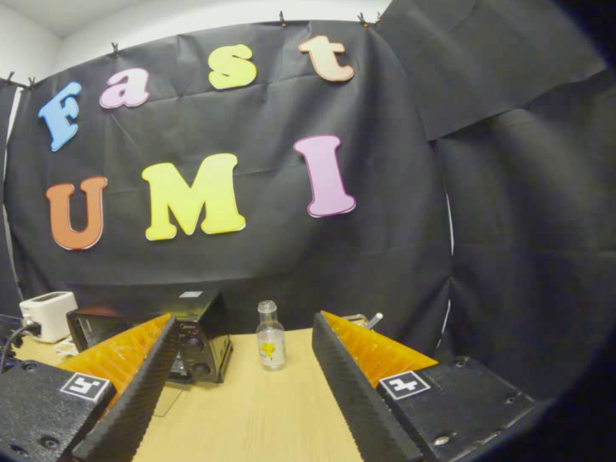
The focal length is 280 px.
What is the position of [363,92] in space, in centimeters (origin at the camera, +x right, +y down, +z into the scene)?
(25.5, -60.9, 95.2)

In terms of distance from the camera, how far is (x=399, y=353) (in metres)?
0.11

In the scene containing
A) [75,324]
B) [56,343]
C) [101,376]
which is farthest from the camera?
[56,343]

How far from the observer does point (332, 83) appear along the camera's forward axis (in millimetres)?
963

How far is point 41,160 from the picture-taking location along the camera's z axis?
29.46 inches

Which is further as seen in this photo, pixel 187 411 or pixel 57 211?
pixel 57 211

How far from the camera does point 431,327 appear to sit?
0.97 meters

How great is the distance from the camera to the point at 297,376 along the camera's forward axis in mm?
524

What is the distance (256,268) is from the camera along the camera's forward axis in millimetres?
898

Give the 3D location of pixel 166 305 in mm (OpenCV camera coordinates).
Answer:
(-312, 201, 540)

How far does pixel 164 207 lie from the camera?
85.7 centimetres

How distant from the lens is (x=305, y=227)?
91.7cm

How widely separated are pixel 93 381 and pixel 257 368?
597 millimetres

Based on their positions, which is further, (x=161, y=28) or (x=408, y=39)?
(x=161, y=28)

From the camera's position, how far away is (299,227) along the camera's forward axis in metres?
0.92

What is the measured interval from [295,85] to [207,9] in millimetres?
1012

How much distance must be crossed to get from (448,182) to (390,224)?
0.947 feet

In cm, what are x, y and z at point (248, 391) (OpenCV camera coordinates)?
(-9.7, 37.8, 46.6)

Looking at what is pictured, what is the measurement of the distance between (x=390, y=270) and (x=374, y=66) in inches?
37.75

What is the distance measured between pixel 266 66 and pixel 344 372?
1.20 m

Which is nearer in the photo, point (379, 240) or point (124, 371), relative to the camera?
point (124, 371)

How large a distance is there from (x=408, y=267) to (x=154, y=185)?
3.241 feet

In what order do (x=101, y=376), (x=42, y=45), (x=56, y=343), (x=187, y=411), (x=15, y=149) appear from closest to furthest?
1. (x=101, y=376)
2. (x=187, y=411)
3. (x=56, y=343)
4. (x=15, y=149)
5. (x=42, y=45)
